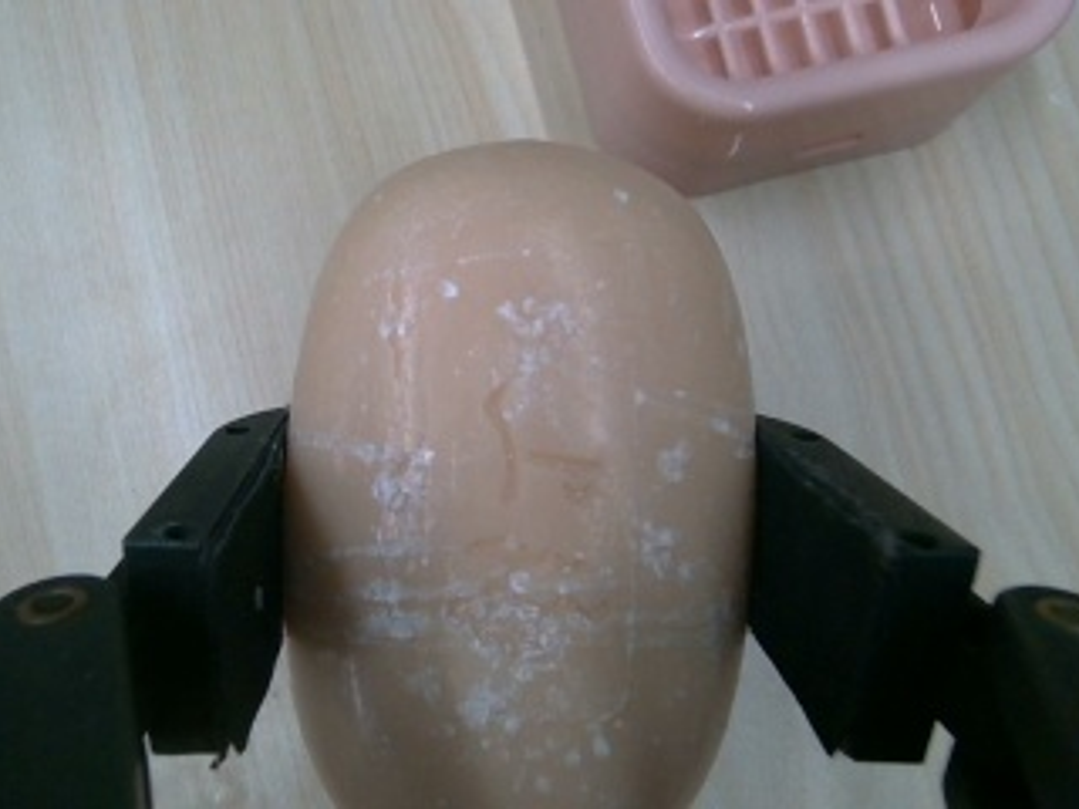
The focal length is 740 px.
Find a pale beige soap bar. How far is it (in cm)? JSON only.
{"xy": [520, 483], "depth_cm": 7.2}
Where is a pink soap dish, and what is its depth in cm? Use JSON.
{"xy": [743, 92], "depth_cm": 13.0}
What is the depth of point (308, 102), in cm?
16.8
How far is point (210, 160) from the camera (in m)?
0.167
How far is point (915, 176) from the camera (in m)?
0.162
